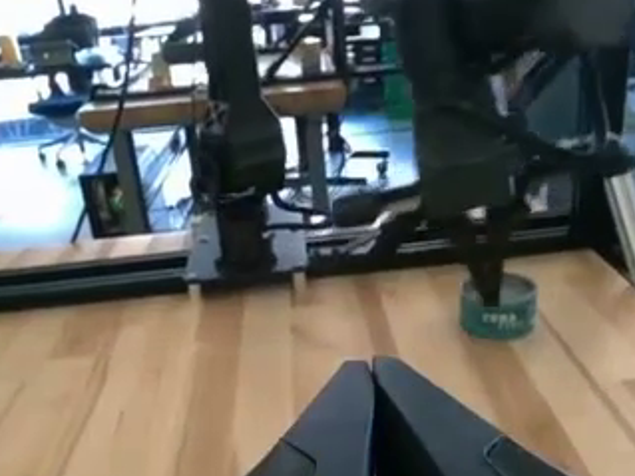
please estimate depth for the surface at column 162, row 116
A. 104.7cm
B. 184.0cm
B.
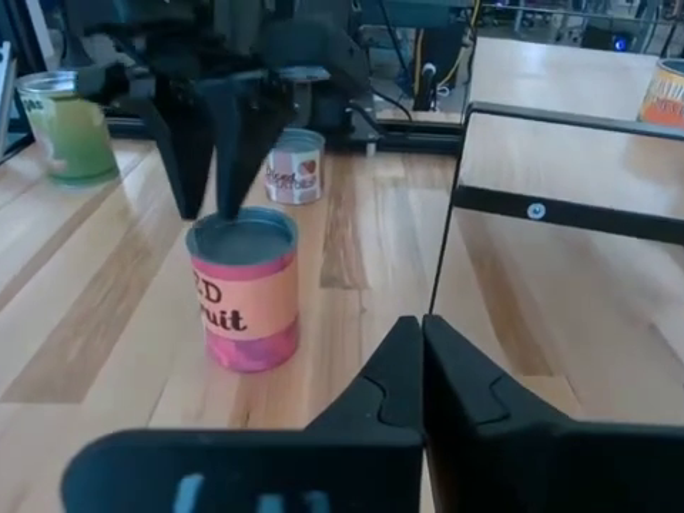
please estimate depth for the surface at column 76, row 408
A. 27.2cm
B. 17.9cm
A.
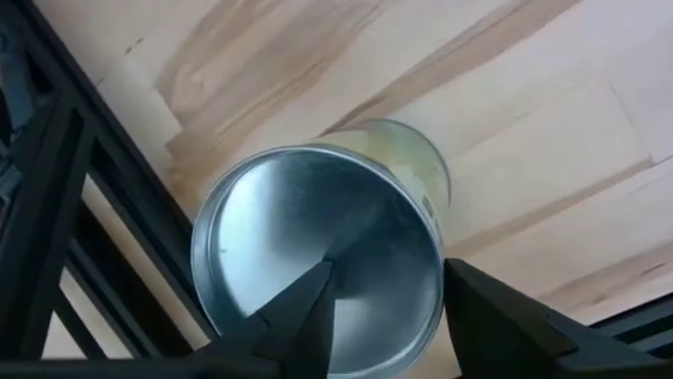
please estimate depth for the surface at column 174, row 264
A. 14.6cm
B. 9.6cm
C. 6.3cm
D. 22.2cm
D.
